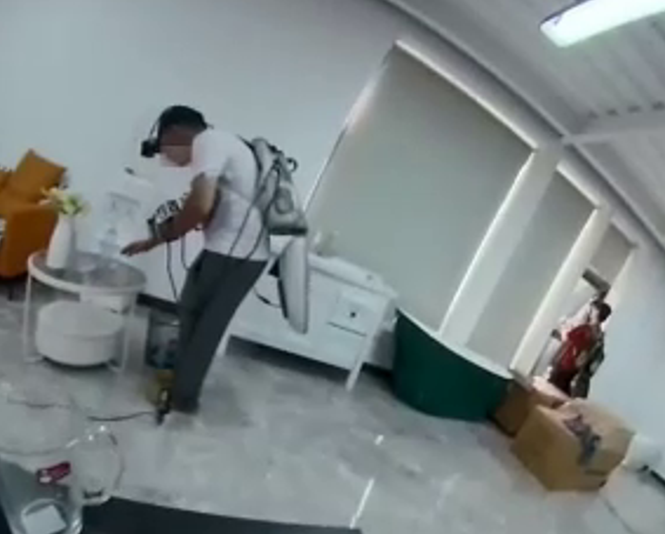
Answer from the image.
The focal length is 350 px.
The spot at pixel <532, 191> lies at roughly 3093 millimetres from the camera.
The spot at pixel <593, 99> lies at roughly 2427 millimetres from the camera.
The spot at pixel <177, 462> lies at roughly 1335 millimetres from the camera.
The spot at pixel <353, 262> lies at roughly 3119 millimetres from the camera.
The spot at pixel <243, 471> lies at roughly 1397 millimetres from the camera.
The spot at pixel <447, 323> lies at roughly 3241 millimetres from the camera.
